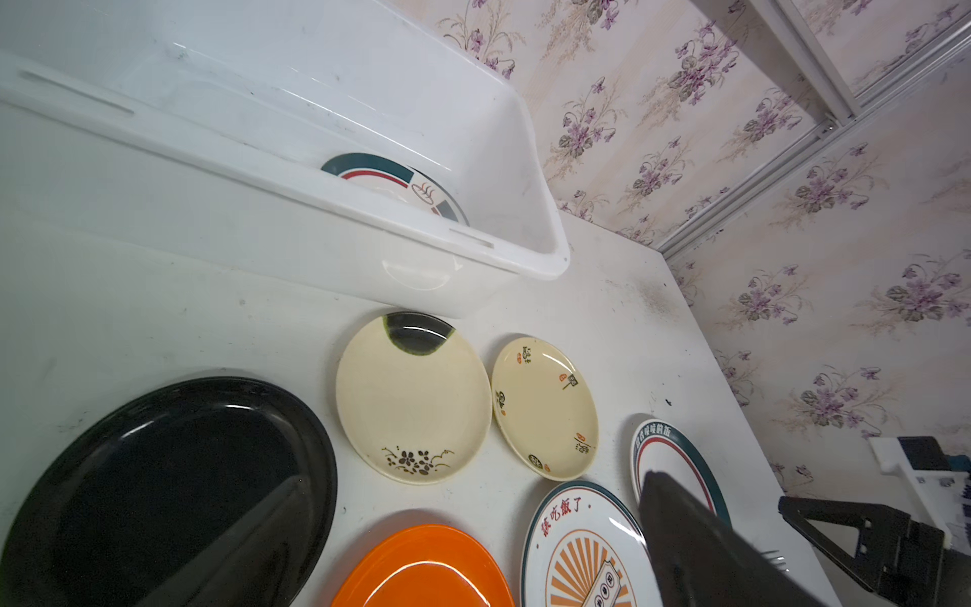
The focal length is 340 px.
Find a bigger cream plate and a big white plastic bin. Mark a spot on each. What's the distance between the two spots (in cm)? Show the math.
Bigger cream plate: pixel (415, 405), depth ~ 31.8 cm
Big white plastic bin: pixel (273, 225), depth ~ 24.2 cm
Gap across the image ~ 16.5 cm
Depth gap = 31.8 - 24.2 = 7.6 cm
Distance = sqrt(gap across the image**2 + depth gap**2) = sqrt(16.5**2 + 7.6**2) = 18.2 cm
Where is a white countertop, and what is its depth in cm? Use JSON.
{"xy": [132, 315], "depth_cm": 24.4}
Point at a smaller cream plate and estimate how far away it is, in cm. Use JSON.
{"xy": [544, 407], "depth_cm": 40.0}
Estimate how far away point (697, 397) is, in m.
0.594
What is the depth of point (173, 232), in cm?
24.8
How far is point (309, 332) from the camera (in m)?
0.303
